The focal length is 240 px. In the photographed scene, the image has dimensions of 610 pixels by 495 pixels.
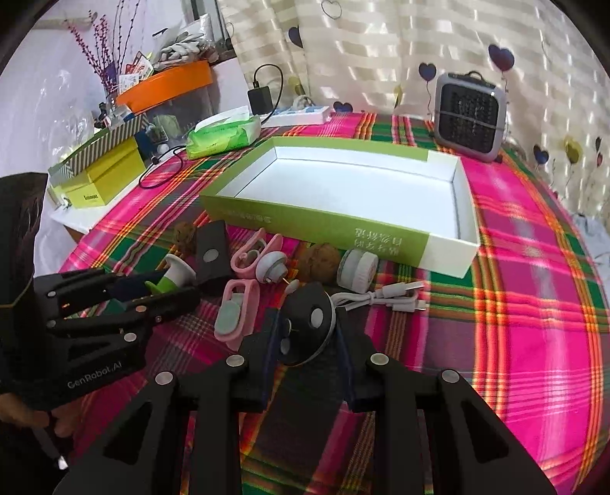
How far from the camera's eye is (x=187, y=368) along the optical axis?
128 millimetres

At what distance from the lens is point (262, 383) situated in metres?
0.070

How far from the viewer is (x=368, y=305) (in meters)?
0.148

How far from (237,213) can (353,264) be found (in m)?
0.118

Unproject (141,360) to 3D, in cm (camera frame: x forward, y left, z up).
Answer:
(8.4, 7.9, -5.4)

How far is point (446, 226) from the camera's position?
187mm

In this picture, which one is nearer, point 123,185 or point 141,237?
point 141,237

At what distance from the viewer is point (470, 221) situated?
151 millimetres

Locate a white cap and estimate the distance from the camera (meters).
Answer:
(357, 268), 0.139 meters

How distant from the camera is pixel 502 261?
151 mm

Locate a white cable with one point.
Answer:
[382, 297]

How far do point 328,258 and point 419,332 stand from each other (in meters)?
0.077

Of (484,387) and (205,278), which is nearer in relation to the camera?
(484,387)

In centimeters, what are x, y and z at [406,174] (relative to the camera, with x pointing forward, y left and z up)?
(25.4, -12.0, 8.7)

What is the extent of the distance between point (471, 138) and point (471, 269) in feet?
0.820

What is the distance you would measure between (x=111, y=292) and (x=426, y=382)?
195mm

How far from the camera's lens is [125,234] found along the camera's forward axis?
0.259 meters

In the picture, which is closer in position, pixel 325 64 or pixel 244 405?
pixel 244 405

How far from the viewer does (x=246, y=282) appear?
0.490 ft
